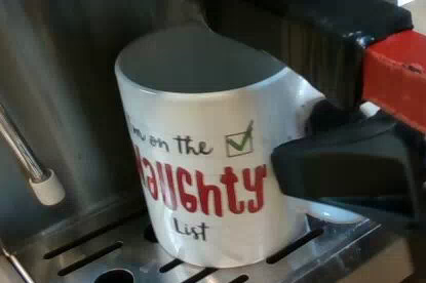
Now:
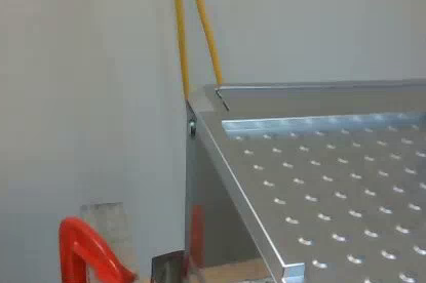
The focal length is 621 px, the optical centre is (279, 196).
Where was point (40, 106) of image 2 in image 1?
out of view
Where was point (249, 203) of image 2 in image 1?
out of view
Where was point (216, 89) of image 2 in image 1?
out of view
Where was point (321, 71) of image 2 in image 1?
out of view
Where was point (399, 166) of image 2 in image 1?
out of view
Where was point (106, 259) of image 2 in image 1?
out of view
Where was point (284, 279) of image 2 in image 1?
out of view
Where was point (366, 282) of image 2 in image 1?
out of view
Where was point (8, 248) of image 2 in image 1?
out of view
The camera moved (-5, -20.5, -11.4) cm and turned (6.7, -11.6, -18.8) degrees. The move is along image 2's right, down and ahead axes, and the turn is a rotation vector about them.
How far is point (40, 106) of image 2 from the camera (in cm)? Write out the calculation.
In image 1: out of view, so can't triangulate
Estimated depth: about 71.6 cm
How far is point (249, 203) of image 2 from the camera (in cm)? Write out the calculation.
In image 1: out of view, so can't triangulate
Estimated depth: about 32.0 cm
